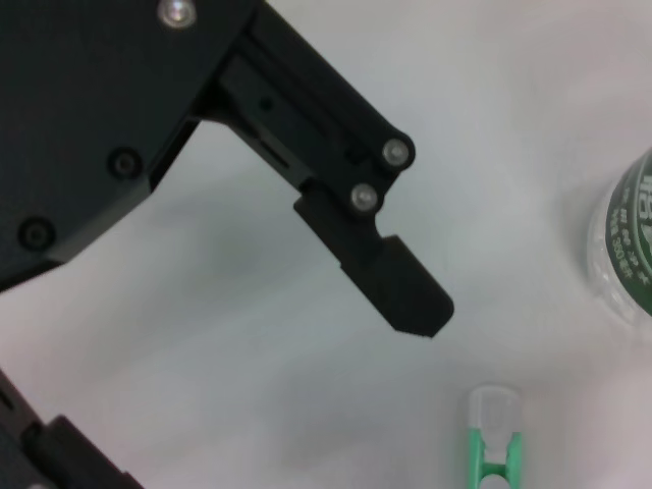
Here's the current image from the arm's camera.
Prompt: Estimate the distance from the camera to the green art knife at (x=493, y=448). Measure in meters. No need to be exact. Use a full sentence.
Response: The camera is separated from the green art knife at (x=493, y=448) by 0.18m.

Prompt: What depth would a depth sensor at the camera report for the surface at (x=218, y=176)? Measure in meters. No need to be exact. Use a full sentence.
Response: The distance between the camera and the surface at (x=218, y=176) comes out to 0.22m.

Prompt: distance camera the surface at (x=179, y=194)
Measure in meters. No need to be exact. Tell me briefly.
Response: The camera is separated from the surface at (x=179, y=194) by 0.22m.

